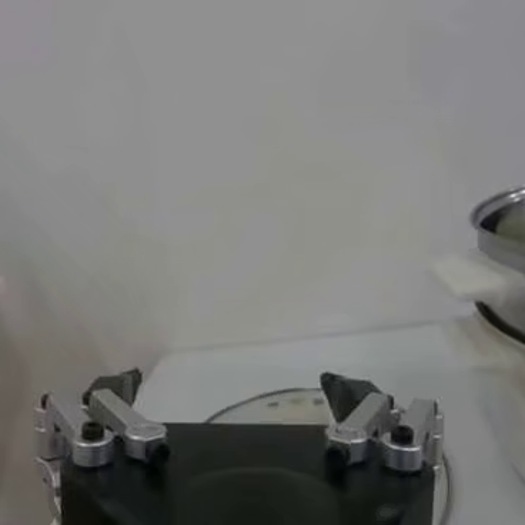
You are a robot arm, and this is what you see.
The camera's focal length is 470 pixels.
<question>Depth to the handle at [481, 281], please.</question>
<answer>33 centimeters</answer>
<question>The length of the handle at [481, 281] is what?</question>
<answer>7 centimeters</answer>
